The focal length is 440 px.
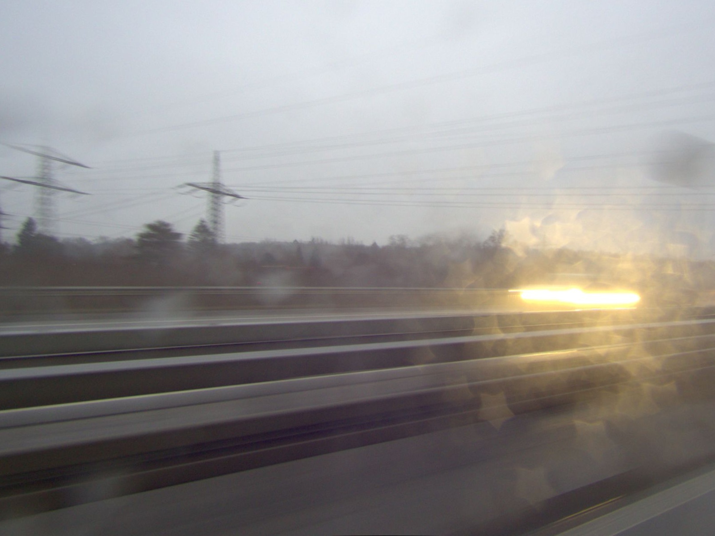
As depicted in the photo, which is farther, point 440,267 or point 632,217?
point 440,267

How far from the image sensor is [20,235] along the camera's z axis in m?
28.8

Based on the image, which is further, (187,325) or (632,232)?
(632,232)

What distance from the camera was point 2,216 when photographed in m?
32.6

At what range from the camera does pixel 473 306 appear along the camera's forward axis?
5176mm

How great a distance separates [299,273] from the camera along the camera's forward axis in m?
21.3

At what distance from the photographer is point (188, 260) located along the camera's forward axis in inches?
766

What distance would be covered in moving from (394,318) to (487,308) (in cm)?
130

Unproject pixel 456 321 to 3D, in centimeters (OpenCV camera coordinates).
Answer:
(114, 60, 502)

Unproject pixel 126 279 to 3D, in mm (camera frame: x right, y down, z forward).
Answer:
(-9189, 454, 18270)

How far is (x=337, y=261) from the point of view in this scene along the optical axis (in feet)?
95.2

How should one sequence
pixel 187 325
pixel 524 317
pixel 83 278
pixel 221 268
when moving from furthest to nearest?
pixel 221 268 → pixel 83 278 → pixel 524 317 → pixel 187 325

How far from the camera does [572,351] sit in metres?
6.05

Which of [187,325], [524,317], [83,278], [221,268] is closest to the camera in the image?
[187,325]

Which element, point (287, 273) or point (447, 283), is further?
point (447, 283)

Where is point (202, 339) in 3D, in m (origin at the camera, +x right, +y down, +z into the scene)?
(-1.28, 0.57, 3.75)

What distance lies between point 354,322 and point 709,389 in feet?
15.4

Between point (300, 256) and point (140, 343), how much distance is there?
69.3 ft

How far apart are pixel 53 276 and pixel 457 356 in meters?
18.1

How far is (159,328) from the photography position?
3.61m

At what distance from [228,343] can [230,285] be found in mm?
13351

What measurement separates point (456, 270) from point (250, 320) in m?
26.8

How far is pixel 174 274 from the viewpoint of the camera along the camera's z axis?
1922 centimetres
